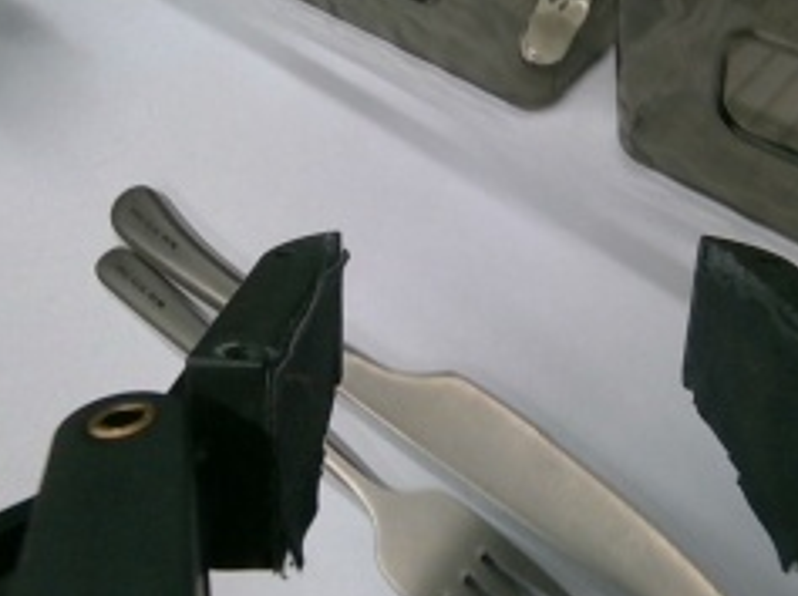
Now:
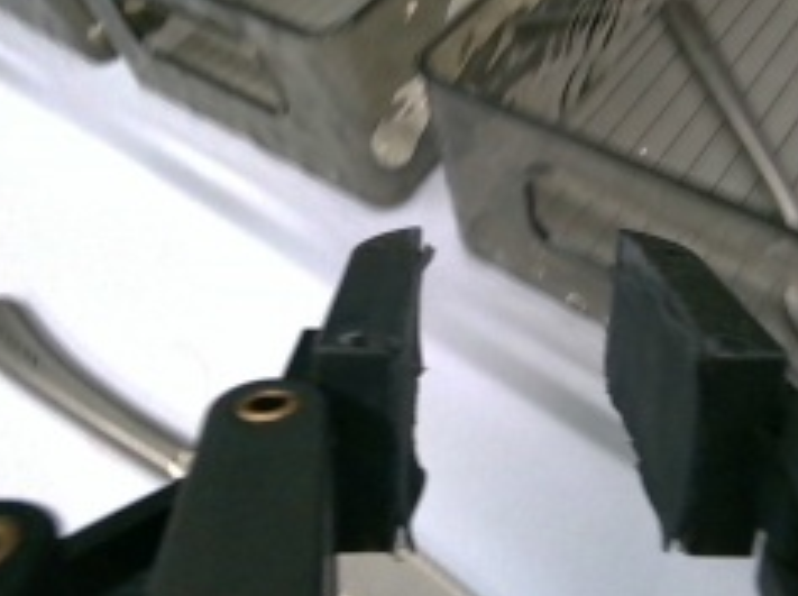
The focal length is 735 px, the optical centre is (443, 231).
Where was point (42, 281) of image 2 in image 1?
[181, 172]
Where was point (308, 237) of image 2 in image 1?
[449, 136]
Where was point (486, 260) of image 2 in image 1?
[647, 163]
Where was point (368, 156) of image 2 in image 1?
[519, 53]
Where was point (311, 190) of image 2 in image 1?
[454, 90]
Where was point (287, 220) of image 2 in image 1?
[429, 119]
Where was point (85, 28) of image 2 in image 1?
out of view
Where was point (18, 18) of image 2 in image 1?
out of view
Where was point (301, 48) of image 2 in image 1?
out of view
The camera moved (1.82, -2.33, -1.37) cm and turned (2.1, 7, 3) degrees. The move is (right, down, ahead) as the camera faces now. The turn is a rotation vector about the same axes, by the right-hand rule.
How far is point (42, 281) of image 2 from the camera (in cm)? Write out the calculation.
In image 1: (181, 172)
Lens distortion: small
Corrected for the turn = (181, 172) rotated by (-2.1, -7, -3) degrees = (73, 214)
Disparity in y = 214 − 281 = -67 px
Pixels from centre = 214 − 231 = -17 px
Depth = (focal length × move down − pixels from centre × move ahead) / disparity = (735 × (-2.33) − (-17) × (-1.37)) / (-67) = (-1712.55 − 23.29) / (-67) = -1735.84 / (-67) = 25.9 cm
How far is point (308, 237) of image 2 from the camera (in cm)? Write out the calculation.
In image 1: (449, 136)
Lens distortion: small
Corrected for the turn = (449, 136) rotated by (-2.1, -7, -3) degrees = (355, 165)
Disparity in y = 165 − 237 = -72 px
Pixels from centre = 165 − 231 = -66 px
Depth = (focal length × move down − pixels from centre × move ahead) / disparity = (735 × (-2.33) − (-66) × (-1.37)) / (-72) = (-1712.55 − 90.42) / (-72) = -1802.97 / (-72) = 25.0 cm
